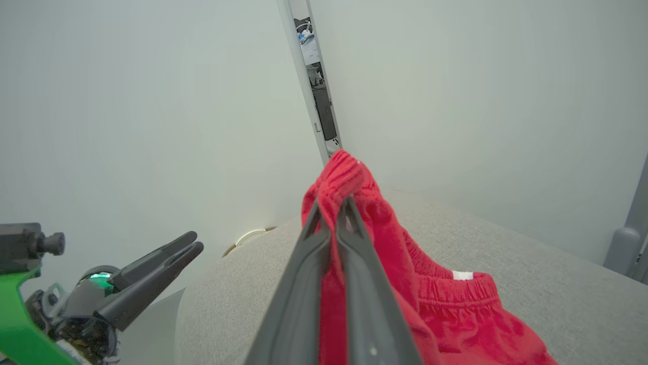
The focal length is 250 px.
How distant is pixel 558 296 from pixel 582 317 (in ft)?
0.09

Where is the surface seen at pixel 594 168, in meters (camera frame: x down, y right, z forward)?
(-0.028, 0.531, 0.471)

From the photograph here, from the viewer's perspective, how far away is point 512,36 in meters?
0.47

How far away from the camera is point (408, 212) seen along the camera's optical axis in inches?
17.83

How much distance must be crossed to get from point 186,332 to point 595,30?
0.81 metres

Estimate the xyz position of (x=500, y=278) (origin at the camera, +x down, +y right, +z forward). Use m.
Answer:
(0.116, 0.211, 0.297)

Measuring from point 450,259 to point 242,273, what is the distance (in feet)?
1.05

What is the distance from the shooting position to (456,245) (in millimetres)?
360

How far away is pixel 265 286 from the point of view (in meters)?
0.38

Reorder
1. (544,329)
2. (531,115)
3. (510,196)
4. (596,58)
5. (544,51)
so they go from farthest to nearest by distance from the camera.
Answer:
(510,196) → (531,115) → (544,51) → (596,58) → (544,329)

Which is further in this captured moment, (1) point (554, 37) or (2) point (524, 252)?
(1) point (554, 37)

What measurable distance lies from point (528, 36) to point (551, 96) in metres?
0.13

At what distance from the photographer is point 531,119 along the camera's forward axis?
1.734ft

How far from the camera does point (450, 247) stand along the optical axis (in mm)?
358

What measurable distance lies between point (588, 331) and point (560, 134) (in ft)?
1.40

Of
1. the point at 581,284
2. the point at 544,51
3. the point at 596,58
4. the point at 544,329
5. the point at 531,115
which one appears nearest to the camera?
the point at 544,329

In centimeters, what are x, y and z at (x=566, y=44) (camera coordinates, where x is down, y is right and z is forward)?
(-25.0, 44.0, 43.1)

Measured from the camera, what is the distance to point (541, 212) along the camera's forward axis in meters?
0.59

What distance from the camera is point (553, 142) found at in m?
0.51

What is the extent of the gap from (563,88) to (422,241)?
1.379 feet

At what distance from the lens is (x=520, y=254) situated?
1.070ft

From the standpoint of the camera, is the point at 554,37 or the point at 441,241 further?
the point at 554,37

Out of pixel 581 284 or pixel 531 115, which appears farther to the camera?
pixel 531 115
